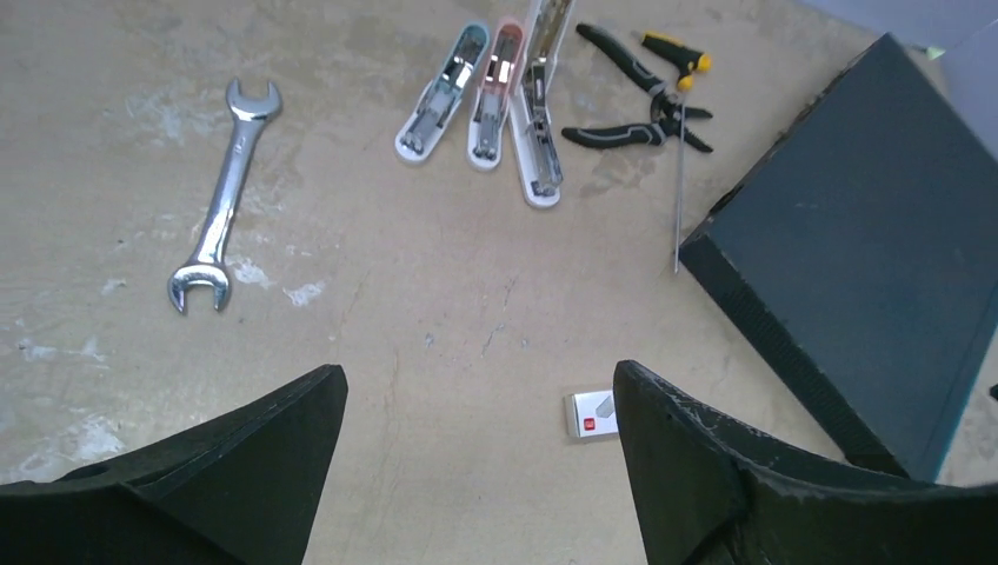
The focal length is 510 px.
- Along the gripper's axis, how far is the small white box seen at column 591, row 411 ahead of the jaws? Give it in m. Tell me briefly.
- About 0.097 metres.
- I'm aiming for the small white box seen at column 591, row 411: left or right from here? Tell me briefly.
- From what I can see, right.
